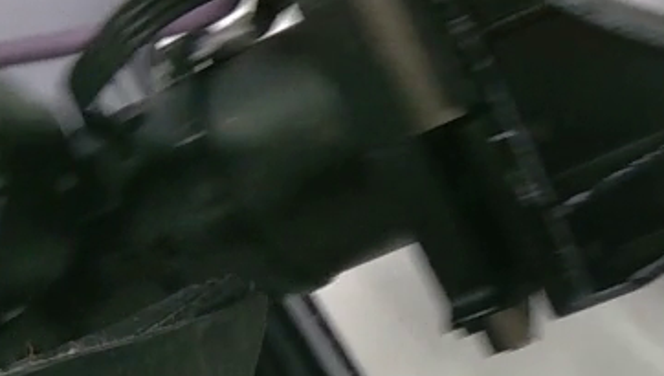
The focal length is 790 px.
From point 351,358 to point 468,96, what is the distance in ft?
0.71

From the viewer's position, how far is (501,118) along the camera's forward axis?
0.15 metres

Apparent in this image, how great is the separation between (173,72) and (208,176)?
0.03m

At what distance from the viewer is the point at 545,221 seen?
0.15 m

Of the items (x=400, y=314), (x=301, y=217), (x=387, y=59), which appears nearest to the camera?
(x=387, y=59)

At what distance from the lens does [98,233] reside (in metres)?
0.18

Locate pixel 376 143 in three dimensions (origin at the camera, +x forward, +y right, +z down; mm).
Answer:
(149, 9, -8)

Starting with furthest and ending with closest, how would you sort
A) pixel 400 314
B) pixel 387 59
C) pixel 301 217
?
1. pixel 400 314
2. pixel 301 217
3. pixel 387 59

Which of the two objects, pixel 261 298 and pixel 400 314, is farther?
pixel 400 314

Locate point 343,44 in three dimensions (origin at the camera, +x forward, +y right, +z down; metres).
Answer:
(0.146, 0.003, -0.026)

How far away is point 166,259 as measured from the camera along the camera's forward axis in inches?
7.06

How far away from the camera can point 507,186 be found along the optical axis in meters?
0.15

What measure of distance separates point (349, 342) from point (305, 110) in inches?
7.91

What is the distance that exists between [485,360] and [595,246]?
121 millimetres

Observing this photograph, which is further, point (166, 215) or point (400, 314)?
point (400, 314)

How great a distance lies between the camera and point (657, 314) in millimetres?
213

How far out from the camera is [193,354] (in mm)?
124

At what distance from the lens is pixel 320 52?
147 mm

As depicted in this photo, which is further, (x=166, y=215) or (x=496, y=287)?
(x=166, y=215)

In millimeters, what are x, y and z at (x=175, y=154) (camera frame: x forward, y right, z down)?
(174, -31, -7)

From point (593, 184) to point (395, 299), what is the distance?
0.17 m

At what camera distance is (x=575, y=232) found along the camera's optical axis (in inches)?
6.23
